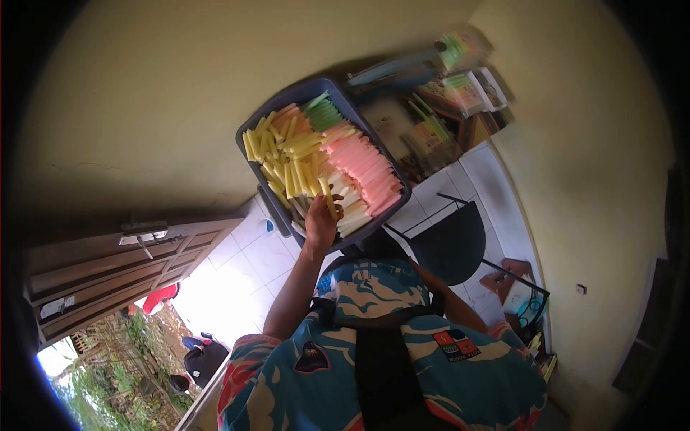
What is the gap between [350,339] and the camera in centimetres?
25.8

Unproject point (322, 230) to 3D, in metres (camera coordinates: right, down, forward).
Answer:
(-0.052, 0.028, 0.475)

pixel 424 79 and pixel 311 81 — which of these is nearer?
pixel 311 81

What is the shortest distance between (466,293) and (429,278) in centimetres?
121.6

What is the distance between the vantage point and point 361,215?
0.646 m

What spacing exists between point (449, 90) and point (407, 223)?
855mm

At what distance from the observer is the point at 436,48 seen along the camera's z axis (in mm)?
529

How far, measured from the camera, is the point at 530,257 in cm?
122.2

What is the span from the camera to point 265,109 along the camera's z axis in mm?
608

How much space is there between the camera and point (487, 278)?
1.403m

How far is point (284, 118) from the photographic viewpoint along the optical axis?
64.6 cm

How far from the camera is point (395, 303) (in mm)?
391

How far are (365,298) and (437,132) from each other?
0.663 meters

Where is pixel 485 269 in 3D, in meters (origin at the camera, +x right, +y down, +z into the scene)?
(1.119, 0.412, 1.487)

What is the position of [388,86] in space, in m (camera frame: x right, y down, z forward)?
(0.155, -0.478, 0.691)

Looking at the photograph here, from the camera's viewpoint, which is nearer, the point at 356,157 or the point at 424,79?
the point at 356,157

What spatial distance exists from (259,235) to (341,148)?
102.9 cm

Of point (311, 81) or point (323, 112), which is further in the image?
point (323, 112)

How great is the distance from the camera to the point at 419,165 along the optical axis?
756 millimetres

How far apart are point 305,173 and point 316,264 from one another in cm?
30.3

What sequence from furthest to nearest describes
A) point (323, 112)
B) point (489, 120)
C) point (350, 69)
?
point (489, 120) > point (323, 112) > point (350, 69)

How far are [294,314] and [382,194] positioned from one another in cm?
39.8

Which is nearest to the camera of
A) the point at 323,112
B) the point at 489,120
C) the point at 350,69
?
the point at 350,69
